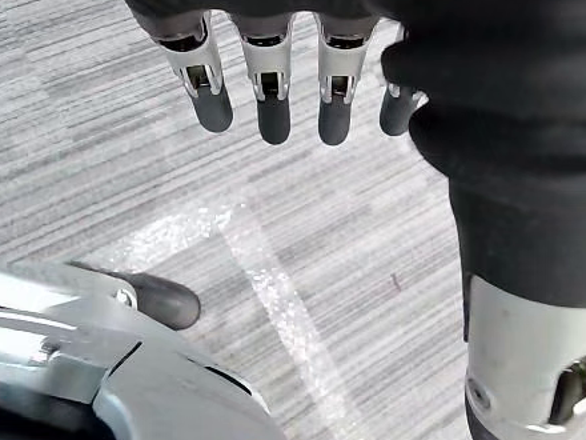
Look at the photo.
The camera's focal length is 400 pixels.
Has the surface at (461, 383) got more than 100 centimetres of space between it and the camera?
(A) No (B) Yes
A
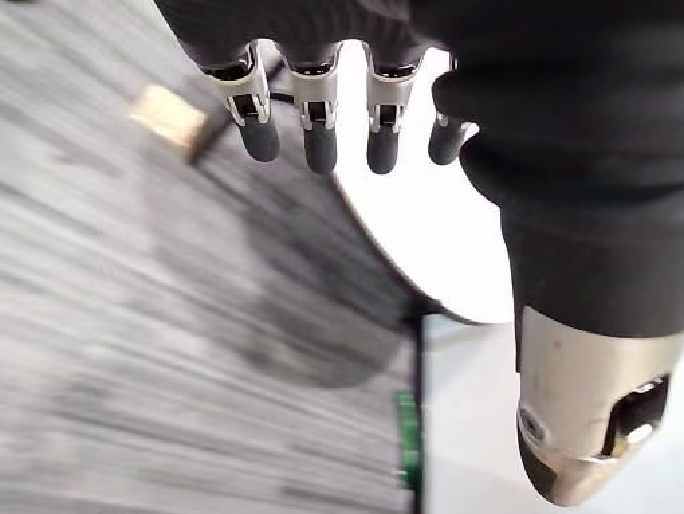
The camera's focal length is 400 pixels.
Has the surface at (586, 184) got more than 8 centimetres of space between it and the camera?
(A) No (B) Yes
A
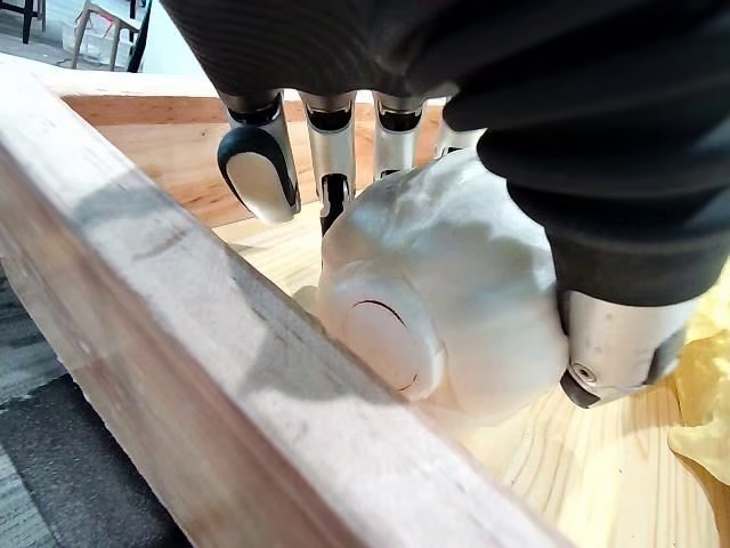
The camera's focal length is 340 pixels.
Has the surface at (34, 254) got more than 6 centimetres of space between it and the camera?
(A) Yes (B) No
A
